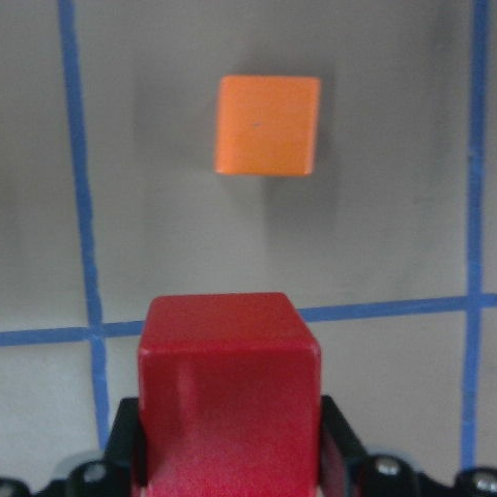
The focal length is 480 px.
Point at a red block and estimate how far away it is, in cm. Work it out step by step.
Location: (230, 362)
Edge pixels: (140, 395), (319, 395)
Size in the image = 319 - 140 = 179 px
Real size ~ 5.0 cm
Depth = focal length * real size / size in the image = 480 * 5.0 / 179 = 13.4 cm
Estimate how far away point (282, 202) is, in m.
0.301
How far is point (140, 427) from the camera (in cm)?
13.8
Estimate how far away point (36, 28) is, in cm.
28.5
